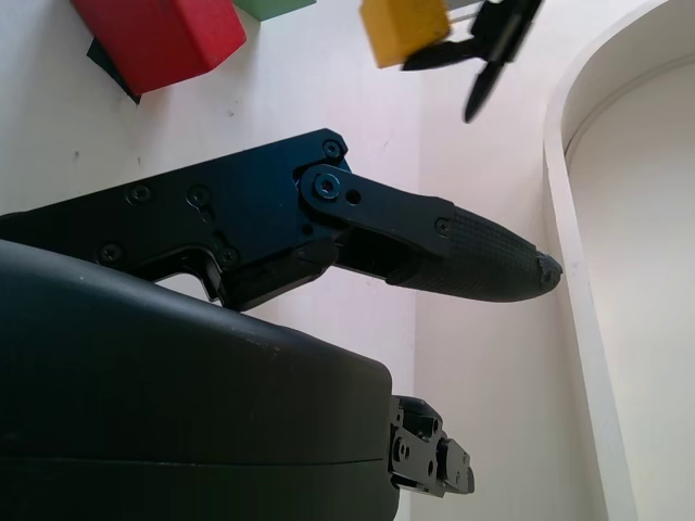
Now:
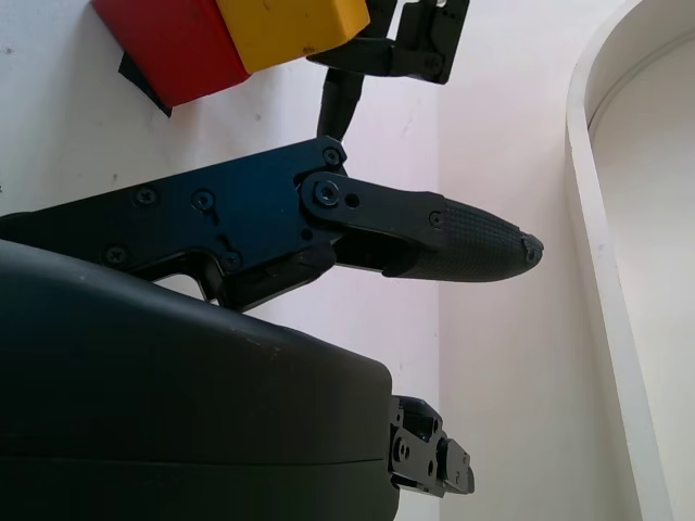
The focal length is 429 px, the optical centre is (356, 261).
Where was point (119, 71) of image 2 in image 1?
[88, 54]
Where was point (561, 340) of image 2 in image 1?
[536, 356]
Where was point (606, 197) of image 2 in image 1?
[582, 217]
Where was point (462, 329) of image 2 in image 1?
[439, 343]
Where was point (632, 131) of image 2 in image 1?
[608, 156]
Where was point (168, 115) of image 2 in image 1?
[137, 102]
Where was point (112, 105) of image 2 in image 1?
[78, 87]
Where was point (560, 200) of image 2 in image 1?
[538, 219]
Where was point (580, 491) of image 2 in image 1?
[552, 508]
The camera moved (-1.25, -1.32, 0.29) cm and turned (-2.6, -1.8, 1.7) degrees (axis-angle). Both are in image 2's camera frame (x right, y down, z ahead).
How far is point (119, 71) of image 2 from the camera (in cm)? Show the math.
In image 1: (88, 54)
Lens distortion: small
Corrected for the turn = (88, 54) rotated by (2.6, 1.8, -1.7) degrees = (94, 42)
Parallax in y = 42 - 71 = -29 px
Pixels from centre = 42 - 261 = -219 px
Depth = (focal length · move down - pixels from centre · move ahead) / parallax = (429 · (-1.32) - (-219) · 0.29) / (-29) = (-566.28 - (-63.51)) / (-29) = -502.77 / (-29) = 17.3 cm
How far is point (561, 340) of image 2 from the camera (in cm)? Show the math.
In image 1: (536, 356)
Lens distortion: small
Corrected for the turn = (536, 356) rotated by (2.6, 1.8, -1.7) degrees = (553, 331)
Parallax in y = 331 - 340 = -9 px, too small to triangulate
Depth by eye ≈ 66.1 cm
